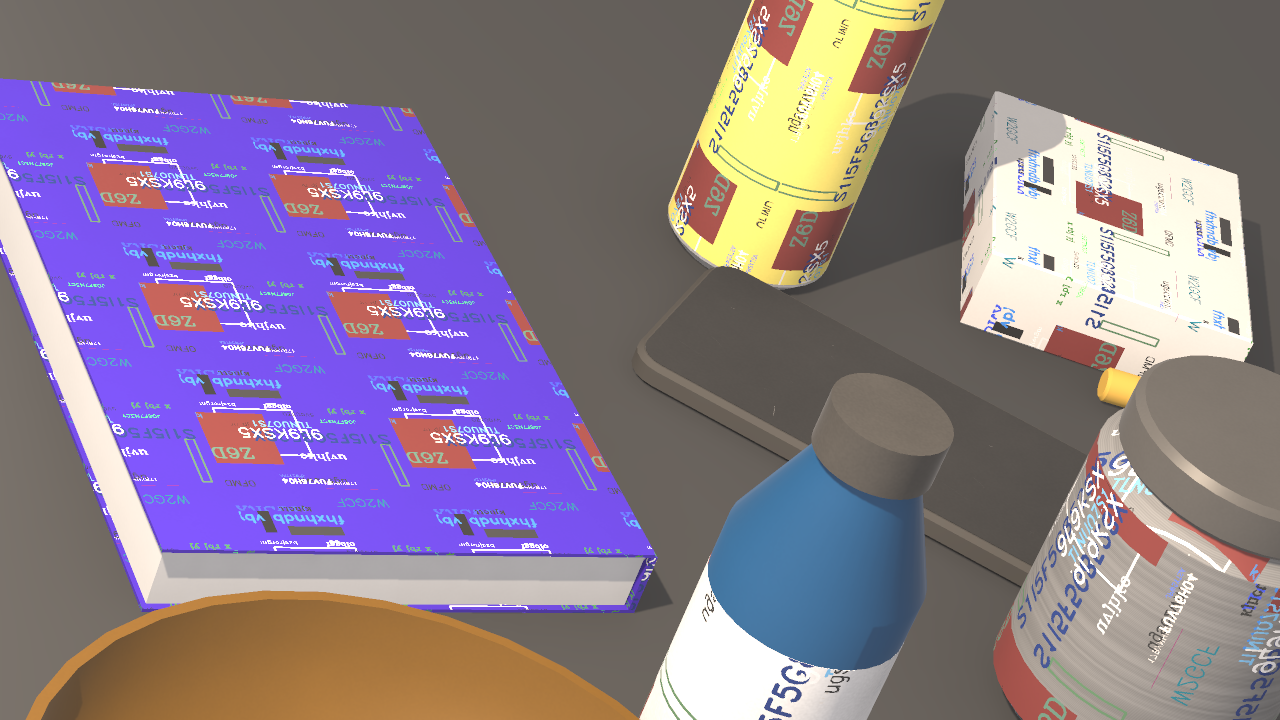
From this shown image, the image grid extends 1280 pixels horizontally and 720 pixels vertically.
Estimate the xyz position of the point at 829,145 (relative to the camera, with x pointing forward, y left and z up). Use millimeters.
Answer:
(1130, -57, 64)

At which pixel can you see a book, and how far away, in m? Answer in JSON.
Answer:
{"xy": [298, 358], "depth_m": 1.016}

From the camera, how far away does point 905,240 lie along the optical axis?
1217 millimetres

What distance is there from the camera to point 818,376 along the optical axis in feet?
3.670

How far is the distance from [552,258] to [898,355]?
0.356 ft

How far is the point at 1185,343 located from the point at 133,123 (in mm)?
337

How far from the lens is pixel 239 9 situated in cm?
119.5

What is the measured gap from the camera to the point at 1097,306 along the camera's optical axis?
1.179 meters

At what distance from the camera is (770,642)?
873mm

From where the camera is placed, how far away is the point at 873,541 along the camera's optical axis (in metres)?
0.865

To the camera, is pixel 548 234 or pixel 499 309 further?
pixel 548 234

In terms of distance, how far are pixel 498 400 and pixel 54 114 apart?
0.156 m

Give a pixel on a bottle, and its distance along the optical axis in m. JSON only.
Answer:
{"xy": [814, 570], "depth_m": 0.865}

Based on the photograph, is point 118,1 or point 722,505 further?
point 118,1

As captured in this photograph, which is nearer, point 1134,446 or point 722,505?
point 1134,446

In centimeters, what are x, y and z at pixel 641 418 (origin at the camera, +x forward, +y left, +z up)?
(108.5, 0.0, -1.7)

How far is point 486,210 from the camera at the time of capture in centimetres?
114.8

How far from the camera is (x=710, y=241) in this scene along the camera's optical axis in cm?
115.4

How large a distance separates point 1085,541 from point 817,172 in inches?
7.33
